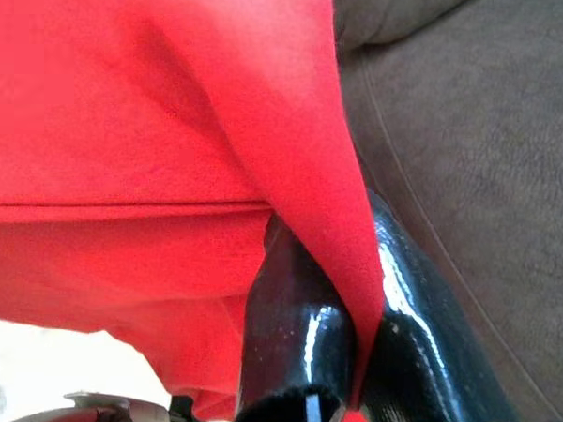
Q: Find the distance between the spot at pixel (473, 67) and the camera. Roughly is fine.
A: 28 cm
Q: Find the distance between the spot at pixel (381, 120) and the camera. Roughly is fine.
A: 31 cm
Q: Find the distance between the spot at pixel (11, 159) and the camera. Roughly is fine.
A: 10 cm
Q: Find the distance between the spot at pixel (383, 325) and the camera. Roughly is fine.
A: 5 cm
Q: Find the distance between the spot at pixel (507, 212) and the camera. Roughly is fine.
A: 26 cm
